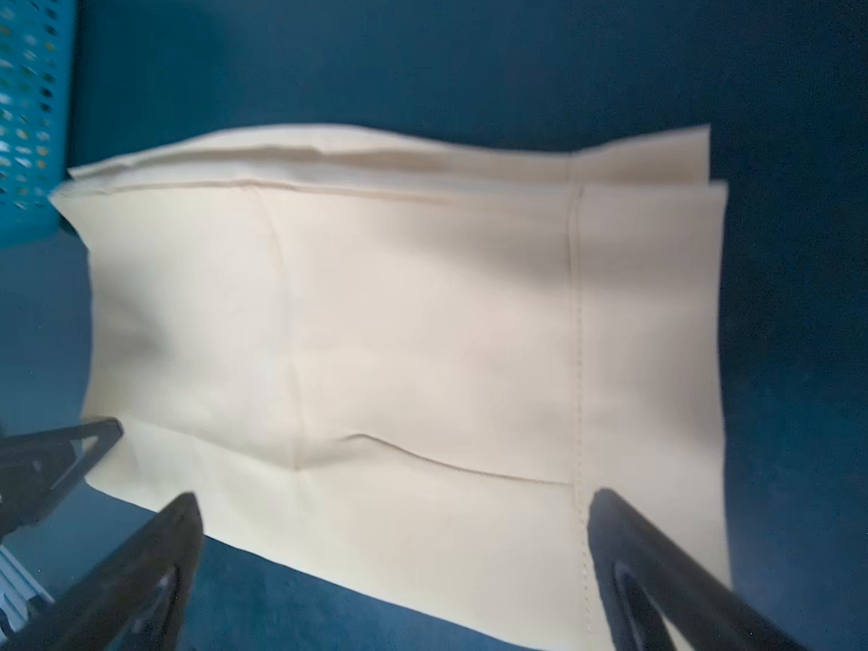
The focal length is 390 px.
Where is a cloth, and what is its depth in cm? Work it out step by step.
Pixel: (406, 333)
Edges: (390, 134), (390, 601)
Span in pixels = 601 - 134 = 467 px
True span: about 21.2 cm
Depth = focal length * true span / span in pixels = 390 * 21.2 / 467 = 17.7 cm
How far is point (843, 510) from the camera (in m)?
0.117
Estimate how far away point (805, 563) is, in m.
0.123
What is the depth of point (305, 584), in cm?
23.0
